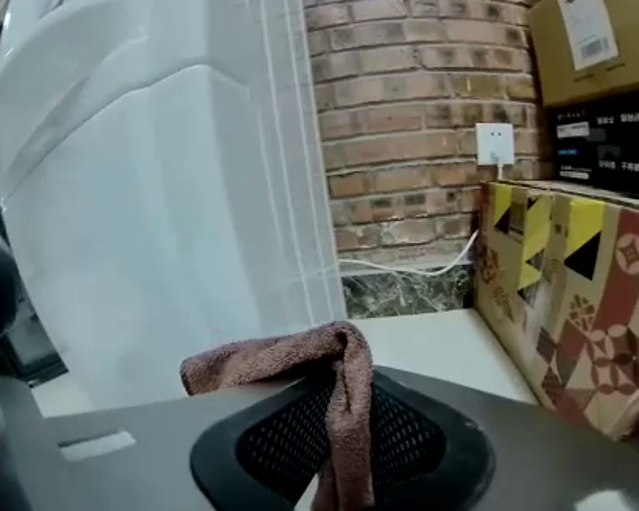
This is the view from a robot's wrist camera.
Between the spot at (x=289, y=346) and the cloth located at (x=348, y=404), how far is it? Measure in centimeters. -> 3 cm
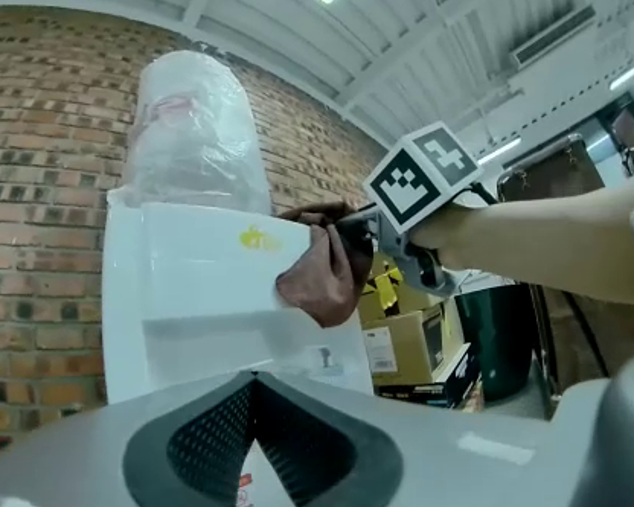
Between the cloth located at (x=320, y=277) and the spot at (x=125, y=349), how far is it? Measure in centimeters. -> 20 cm
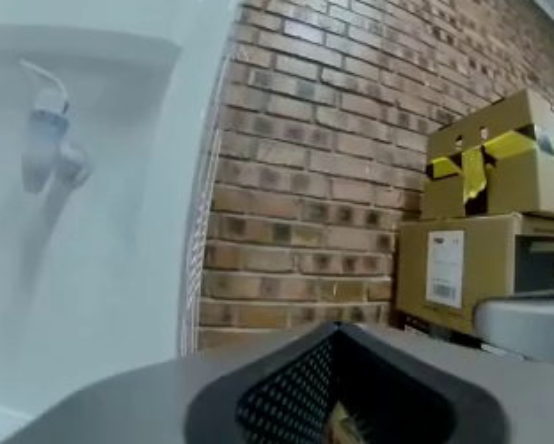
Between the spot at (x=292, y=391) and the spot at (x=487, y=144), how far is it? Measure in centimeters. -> 54 cm
